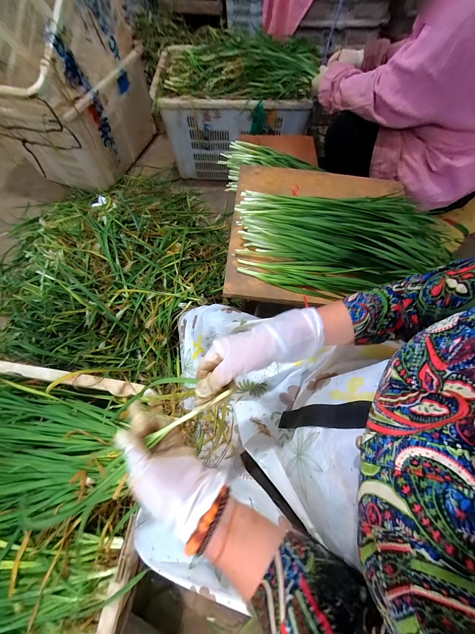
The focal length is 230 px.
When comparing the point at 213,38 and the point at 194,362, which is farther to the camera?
the point at 213,38

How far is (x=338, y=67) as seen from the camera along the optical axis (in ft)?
2.191

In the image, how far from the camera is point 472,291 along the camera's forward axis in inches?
8.22

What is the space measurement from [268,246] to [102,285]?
588 millimetres

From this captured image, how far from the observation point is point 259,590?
0.202m

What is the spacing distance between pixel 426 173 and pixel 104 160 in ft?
4.106

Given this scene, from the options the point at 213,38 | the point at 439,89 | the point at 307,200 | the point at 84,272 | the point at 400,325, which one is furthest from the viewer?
the point at 213,38

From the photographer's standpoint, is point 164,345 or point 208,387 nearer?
point 208,387

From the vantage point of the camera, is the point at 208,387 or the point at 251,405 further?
the point at 251,405

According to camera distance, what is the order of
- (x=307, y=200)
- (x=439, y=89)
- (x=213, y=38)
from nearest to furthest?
(x=307, y=200)
(x=439, y=89)
(x=213, y=38)

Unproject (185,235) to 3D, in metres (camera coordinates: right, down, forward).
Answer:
(-0.217, -0.339, 0.959)

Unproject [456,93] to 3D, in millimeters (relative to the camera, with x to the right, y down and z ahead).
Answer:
(504, -513, 531)

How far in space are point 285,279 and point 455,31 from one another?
0.616 meters

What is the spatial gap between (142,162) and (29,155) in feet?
1.586

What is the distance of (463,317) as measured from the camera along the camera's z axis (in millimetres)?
177

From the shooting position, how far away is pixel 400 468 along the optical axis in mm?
167

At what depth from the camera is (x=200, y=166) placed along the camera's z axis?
1.098m

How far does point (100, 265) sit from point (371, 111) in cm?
91.3

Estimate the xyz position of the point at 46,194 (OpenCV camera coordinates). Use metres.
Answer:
(-0.988, -0.637, 1.198)

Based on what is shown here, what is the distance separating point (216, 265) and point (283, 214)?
20.06 inches

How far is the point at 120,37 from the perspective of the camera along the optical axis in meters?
0.962

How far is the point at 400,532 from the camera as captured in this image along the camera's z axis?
146 millimetres

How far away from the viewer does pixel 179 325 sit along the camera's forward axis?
71.5 centimetres
